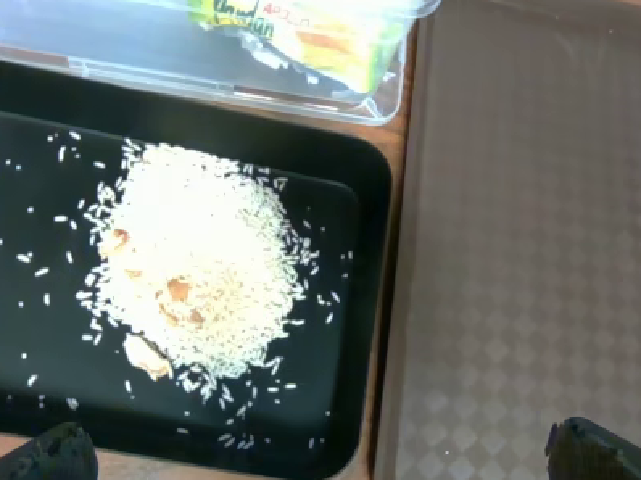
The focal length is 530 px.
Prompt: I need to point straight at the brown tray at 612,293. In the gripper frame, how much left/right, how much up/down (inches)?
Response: It's 7.5 in right and 3.7 in down in the gripper's frame.

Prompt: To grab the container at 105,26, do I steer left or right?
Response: left

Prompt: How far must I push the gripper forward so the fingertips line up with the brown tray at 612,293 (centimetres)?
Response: Roughly 22.4 cm.

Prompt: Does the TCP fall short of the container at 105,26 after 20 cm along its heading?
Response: Yes.

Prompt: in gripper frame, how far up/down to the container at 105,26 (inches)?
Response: In the gripper's own frame, the vertical correction needed to align with the container at 105,26 is 2.5 in up.

